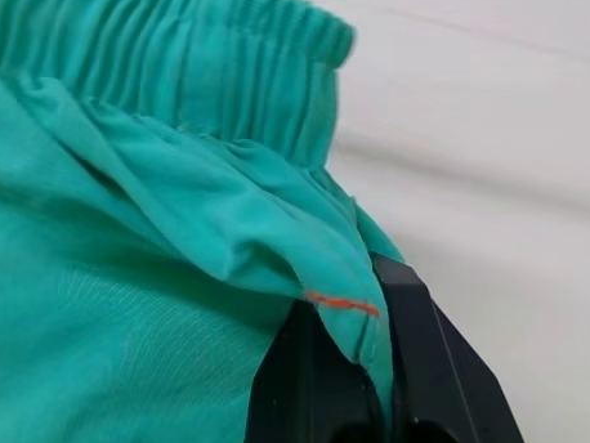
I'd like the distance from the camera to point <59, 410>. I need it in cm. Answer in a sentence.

The z-distance from the camera to point <59, 410> is 8.6 cm.

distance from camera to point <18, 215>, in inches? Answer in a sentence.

From the lens, point <18, 215> is about 3.6 in away.

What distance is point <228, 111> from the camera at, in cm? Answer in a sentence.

In this image, the depth of point <228, 111> is roughly 9.3 cm.

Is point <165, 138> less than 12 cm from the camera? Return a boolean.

True

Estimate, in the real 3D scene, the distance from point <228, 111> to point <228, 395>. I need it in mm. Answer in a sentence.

The vector from point <228, 111> to point <228, 395> has a length of 51 mm.

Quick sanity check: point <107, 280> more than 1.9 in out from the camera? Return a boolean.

True

